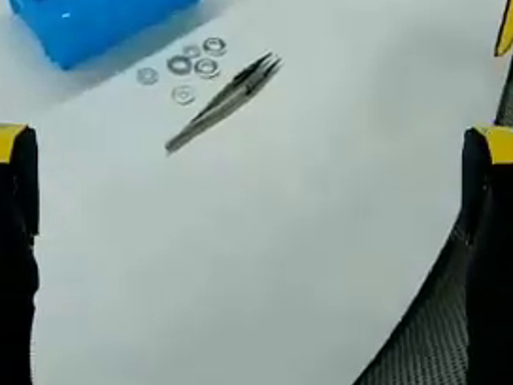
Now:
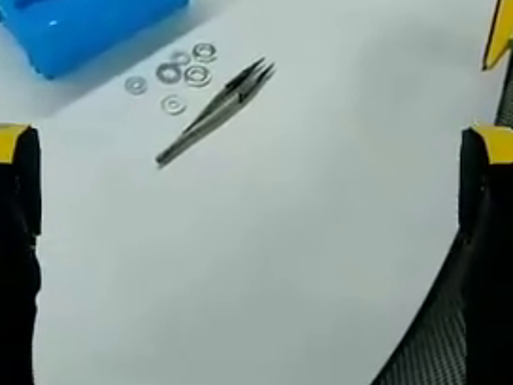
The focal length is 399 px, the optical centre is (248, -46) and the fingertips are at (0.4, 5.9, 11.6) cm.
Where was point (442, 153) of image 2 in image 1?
[448, 151]
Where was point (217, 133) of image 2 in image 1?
[224, 124]
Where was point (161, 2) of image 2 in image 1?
out of view
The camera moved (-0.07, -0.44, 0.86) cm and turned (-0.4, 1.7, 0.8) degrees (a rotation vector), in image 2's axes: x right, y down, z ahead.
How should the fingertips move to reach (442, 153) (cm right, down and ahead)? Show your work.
In image 1: (448, 151)
Lens distortion: too large to triangulate
Depth ≈ 23.7 cm
Right of the camera ≈ 14.0 cm
Down from the camera ≈ 14.4 cm
Offset = (right, down, depth) - fingertips = (14.0, 14.4, 23.7) - (0.4, 5.9, 11.6) = (13.6, 8.5, 12.1) cm
If I closed now, would that point be between the fingertips? no
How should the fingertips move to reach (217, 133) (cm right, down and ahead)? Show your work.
In image 1: (224, 124)
Lens distortion: too large to triangulate
Depth ≈ 24.4 cm
Right of the camera ≈ -2.0 cm
Down from the camera ≈ 11.9 cm
Offset = (right, down, depth) - fingertips = (-2.0, 11.9, 24.4) - (0.4, 5.9, 11.6) = (-2.4, 6.0, 12.8) cm
If I closed now, would that point be between the fingertips? no
